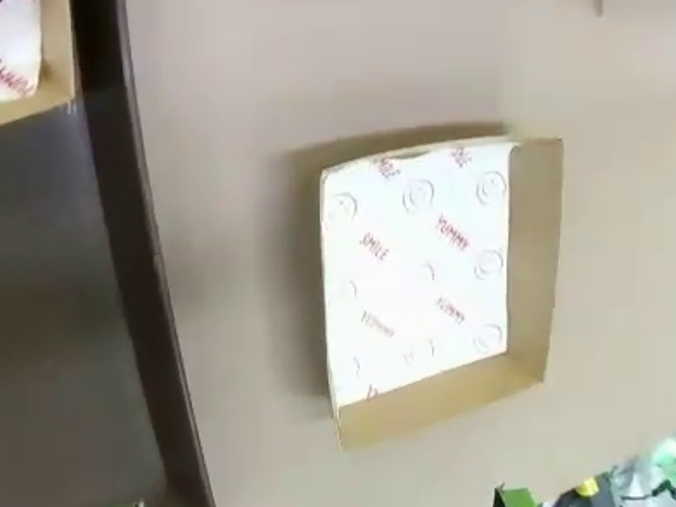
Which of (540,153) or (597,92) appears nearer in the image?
(540,153)

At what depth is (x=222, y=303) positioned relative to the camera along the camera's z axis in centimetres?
28.1

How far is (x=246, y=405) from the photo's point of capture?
30.3 centimetres

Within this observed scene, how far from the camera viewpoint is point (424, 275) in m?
0.321

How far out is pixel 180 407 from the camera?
0.259m

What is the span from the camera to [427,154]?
0.963 ft

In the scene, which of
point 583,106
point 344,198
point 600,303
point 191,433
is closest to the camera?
point 191,433

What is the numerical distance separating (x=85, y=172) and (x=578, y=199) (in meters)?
0.267

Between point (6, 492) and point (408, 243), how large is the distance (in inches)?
9.26

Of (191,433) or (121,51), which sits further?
(191,433)

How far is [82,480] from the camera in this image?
0.273 metres

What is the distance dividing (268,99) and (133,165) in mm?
69

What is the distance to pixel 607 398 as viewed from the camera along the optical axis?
42.6cm

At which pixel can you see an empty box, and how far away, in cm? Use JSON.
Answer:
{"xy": [542, 263], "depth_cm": 32.6}

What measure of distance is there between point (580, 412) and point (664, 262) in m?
0.124

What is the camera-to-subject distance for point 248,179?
0.268 m

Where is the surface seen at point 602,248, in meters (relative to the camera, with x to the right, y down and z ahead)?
(0.166, -0.006, 0.371)

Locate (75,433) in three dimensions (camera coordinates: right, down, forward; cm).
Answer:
(-12.3, 8.2, 26.5)
